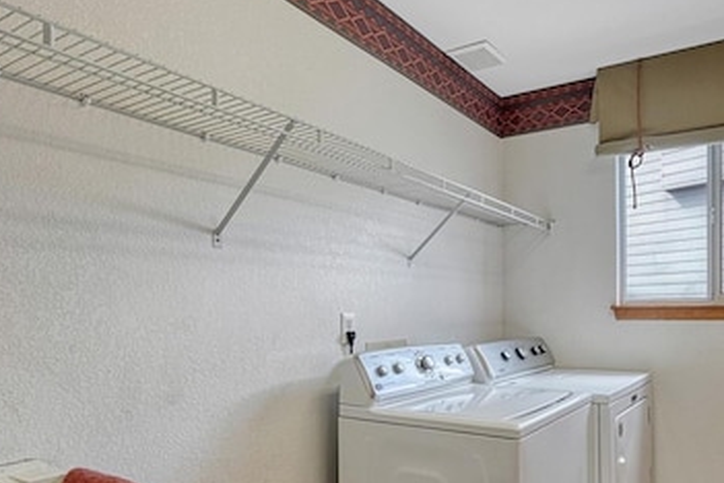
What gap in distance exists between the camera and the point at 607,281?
261cm

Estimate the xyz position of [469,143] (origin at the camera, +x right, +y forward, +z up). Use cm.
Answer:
(57, 280, 50)

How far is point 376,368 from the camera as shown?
5.83ft

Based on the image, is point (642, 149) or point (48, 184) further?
point (642, 149)

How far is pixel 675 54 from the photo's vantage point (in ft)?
7.96

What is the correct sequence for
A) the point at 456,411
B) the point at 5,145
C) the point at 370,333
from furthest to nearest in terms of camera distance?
the point at 370,333 → the point at 456,411 → the point at 5,145

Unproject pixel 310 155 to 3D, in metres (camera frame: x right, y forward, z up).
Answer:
(-0.15, 1.85, 0.26)

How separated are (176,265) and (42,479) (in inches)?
23.3

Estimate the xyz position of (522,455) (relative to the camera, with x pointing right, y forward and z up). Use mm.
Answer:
(443, 1359, -589)

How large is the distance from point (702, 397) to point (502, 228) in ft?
4.55

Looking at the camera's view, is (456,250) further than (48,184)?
Yes

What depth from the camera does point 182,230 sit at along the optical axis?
1.58 m

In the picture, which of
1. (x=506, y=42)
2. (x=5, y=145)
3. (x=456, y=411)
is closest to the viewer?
(x=5, y=145)

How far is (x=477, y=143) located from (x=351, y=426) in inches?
68.4

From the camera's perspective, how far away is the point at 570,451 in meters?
1.63

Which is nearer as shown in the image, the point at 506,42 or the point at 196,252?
the point at 196,252

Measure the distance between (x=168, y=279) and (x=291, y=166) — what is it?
552 millimetres

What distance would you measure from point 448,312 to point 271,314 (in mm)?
1056

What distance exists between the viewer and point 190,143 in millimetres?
1631

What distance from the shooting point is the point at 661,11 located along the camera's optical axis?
2.13 meters

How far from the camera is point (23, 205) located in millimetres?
1314

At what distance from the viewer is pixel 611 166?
2696 mm

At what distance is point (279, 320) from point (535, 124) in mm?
1952
